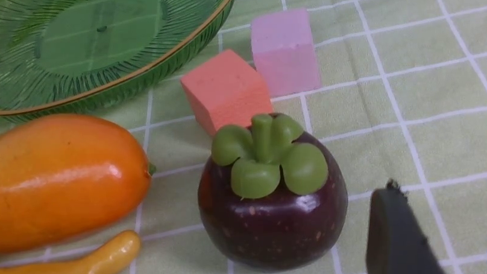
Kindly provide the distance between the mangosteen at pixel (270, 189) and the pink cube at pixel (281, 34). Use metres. roughly 0.13 m
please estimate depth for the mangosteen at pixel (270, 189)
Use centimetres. roughly 21 cm
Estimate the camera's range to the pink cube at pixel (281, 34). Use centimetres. roughly 31 cm
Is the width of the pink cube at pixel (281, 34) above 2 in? no
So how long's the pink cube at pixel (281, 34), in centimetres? roughly 5 cm
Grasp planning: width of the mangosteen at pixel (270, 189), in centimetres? roughly 6 cm
